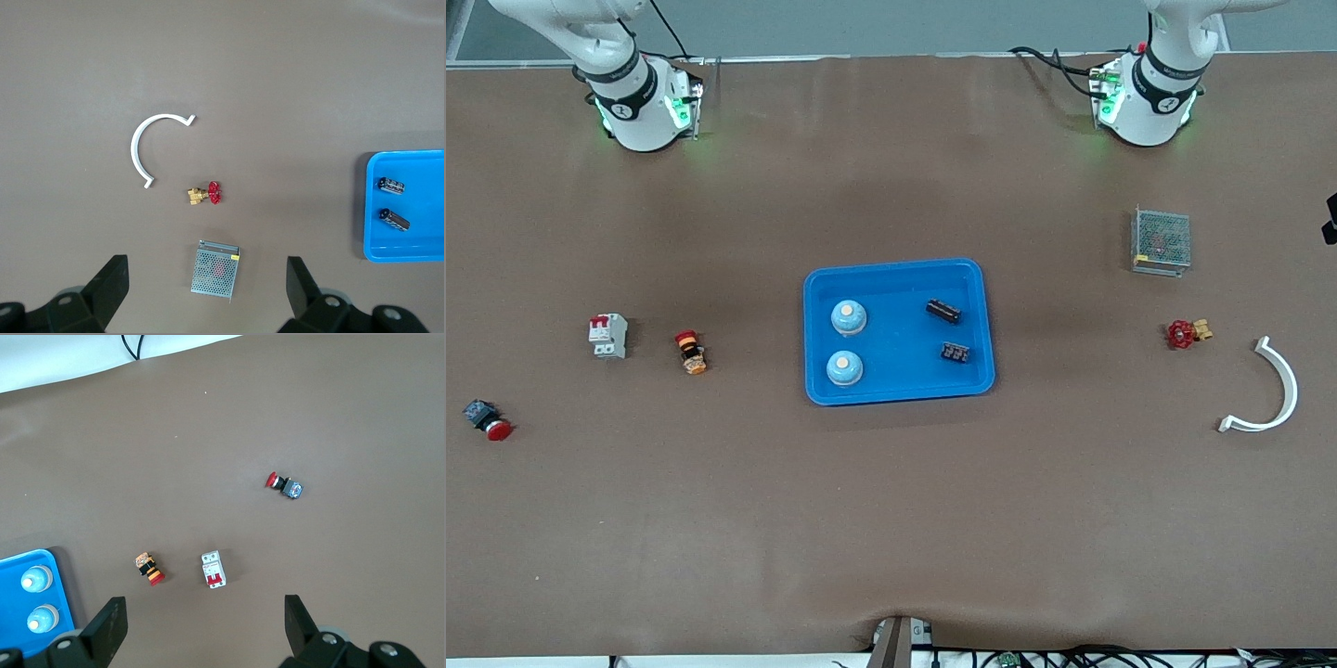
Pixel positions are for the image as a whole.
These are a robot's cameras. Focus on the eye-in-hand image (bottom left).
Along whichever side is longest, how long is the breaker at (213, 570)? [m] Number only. 0.077
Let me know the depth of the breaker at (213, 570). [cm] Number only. 58.2
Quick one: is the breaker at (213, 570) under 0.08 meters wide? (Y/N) Y.
